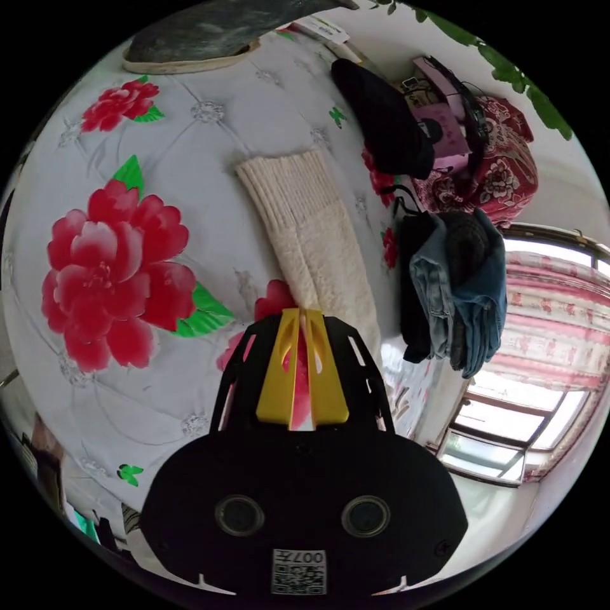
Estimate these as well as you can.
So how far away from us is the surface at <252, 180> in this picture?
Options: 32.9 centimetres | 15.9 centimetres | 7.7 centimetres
15.9 centimetres
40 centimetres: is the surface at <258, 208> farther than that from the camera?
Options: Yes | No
No
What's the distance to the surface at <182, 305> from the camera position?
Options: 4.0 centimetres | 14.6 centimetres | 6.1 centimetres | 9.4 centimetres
14.6 centimetres
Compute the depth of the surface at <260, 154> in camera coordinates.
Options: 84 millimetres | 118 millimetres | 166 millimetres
166 millimetres
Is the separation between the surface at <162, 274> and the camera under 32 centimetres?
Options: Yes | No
Yes
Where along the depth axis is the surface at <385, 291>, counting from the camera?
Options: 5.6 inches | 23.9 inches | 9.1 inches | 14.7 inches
14.7 inches
